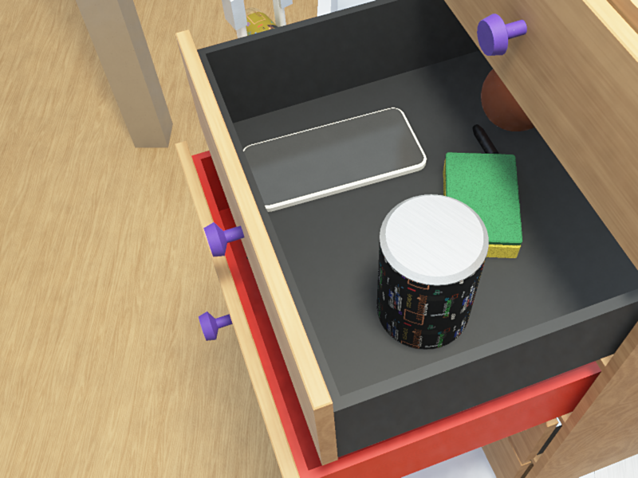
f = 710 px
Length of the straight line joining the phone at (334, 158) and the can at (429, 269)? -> approx. 0.217 metres
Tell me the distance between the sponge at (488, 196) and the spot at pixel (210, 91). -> approx. 0.247 metres
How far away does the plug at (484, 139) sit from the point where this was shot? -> approx. 0.658 metres
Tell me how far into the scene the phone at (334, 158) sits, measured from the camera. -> approx. 0.657 metres
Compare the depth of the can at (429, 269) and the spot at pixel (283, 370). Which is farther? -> the spot at pixel (283, 370)
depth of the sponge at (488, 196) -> approx. 0.603 metres
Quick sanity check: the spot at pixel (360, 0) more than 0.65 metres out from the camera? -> yes
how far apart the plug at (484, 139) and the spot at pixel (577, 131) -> approx. 0.203 metres
